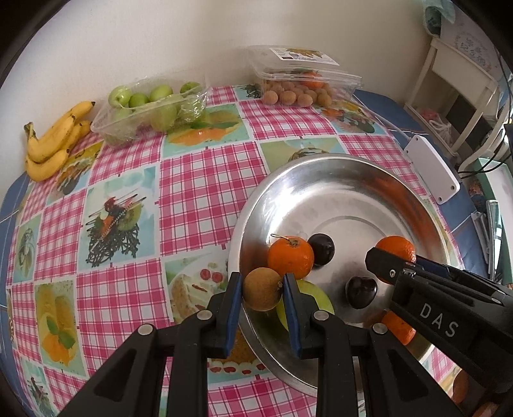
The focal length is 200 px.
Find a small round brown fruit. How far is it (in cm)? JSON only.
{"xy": [262, 284], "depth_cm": 10.7}
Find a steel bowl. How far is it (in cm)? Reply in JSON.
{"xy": [340, 196], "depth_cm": 20.1}
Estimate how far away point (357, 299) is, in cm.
13.9
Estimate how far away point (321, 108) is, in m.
0.290
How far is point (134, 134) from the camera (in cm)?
21.9
